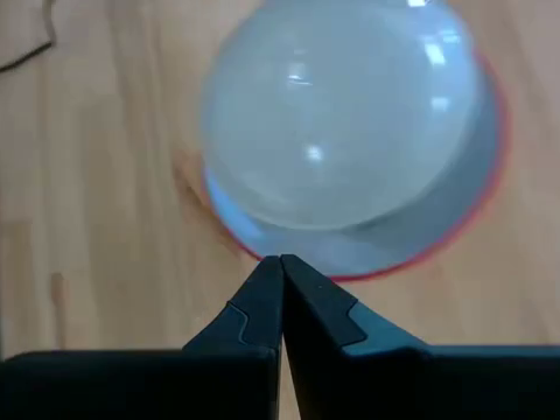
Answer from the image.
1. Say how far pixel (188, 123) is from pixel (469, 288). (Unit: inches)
It comes to 9.9 in.
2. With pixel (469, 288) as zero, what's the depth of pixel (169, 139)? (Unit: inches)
Pixel (169, 139) is farther by 2.7 in.
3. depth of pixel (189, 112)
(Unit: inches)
Its depth is about 12.9 in.
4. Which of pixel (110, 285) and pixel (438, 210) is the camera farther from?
Pixel (110, 285) is farther.
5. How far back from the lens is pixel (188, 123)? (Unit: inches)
12.8 in or so.
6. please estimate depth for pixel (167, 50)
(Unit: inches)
Its depth is about 13.5 in.
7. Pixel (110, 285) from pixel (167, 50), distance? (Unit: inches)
~8.6 in
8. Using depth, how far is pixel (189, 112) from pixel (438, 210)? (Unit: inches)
About 8.4 in apart.
